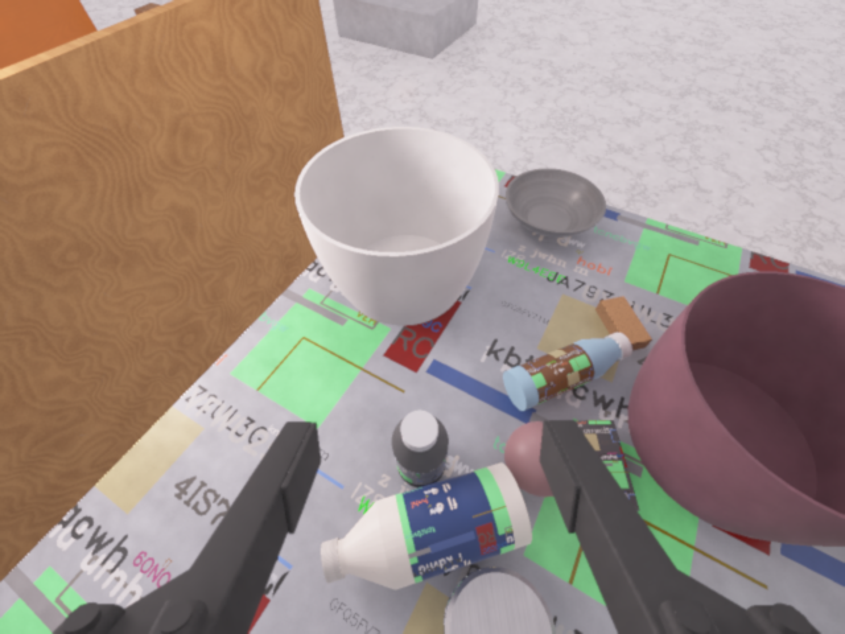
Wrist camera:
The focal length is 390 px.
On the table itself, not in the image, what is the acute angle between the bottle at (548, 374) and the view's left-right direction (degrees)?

Roughly 23 deg

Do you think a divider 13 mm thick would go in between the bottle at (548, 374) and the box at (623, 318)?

No

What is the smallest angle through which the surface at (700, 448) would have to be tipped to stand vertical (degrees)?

Roughly 1 deg

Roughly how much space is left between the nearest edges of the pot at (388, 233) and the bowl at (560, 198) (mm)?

Roughly 74 mm

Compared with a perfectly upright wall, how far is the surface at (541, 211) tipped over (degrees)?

Roughly 88 deg

